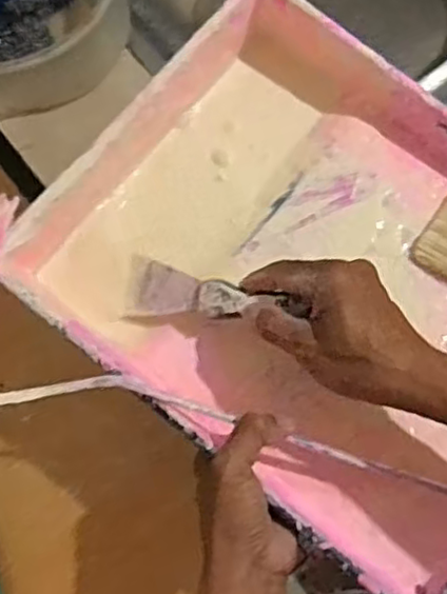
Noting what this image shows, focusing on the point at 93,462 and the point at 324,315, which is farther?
the point at 93,462

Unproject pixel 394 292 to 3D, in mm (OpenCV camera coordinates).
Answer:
(120, -4, 483)

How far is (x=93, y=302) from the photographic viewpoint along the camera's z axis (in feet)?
1.642

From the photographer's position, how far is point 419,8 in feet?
2.464

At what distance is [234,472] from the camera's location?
40.5 centimetres

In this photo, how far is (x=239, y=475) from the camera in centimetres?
40.6

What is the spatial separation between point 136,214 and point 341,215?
14.8 centimetres

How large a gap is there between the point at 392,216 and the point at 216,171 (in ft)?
0.443

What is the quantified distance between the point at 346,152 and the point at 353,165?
0.041ft

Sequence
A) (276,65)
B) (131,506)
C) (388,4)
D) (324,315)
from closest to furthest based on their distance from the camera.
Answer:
(324,315), (276,65), (131,506), (388,4)

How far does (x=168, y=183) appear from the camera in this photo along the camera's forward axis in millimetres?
518

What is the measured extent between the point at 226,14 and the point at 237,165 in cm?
10.9

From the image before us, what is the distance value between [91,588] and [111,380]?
241 millimetres

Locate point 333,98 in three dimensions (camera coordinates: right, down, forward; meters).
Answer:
(0.086, -0.156, 0.534)

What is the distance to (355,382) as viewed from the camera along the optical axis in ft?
1.223

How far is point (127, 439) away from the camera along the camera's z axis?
0.608m

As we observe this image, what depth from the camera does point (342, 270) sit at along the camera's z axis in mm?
395

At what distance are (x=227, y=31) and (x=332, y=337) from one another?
0.245 metres

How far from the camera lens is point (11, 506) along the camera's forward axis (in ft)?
1.972

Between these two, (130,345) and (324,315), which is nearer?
(324,315)

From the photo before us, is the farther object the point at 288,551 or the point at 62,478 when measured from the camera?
the point at 62,478

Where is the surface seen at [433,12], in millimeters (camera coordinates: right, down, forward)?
(232, -315, 739)

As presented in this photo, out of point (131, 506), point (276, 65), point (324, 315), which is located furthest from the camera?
point (131, 506)
